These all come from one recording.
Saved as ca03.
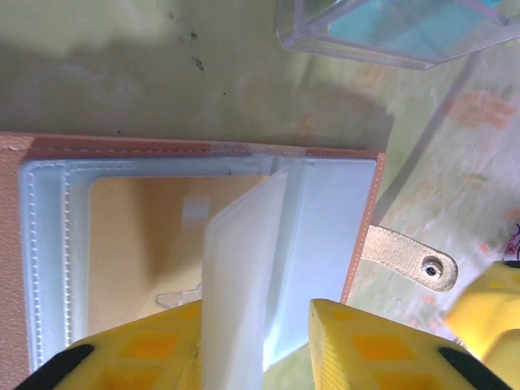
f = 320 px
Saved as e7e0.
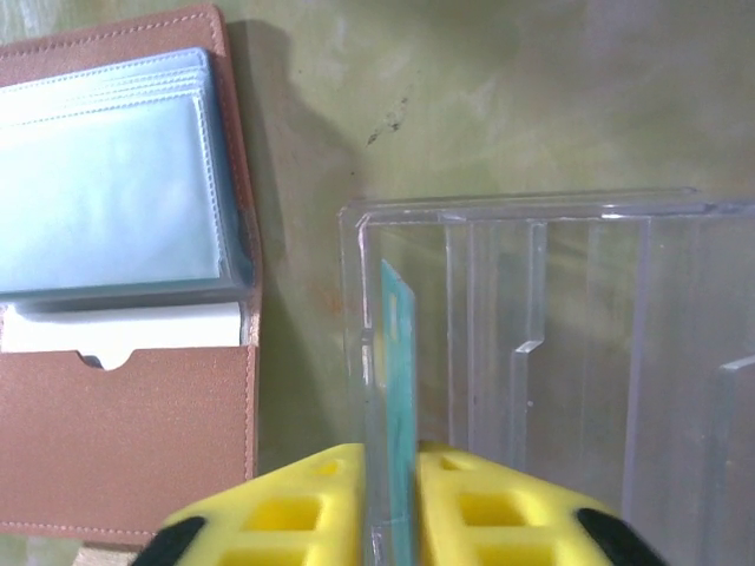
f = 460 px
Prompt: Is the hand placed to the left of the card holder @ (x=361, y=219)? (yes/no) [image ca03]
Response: Yes.

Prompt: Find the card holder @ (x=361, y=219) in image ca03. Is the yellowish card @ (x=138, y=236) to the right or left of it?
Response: left

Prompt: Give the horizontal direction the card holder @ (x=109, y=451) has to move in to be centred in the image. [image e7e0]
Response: right

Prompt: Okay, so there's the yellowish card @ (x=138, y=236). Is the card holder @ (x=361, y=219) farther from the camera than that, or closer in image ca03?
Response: farther

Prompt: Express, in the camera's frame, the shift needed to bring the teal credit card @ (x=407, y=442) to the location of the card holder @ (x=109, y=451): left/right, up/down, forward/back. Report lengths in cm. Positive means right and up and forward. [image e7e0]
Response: (-9.3, -2.6, 6.6)

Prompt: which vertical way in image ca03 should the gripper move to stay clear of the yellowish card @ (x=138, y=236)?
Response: down

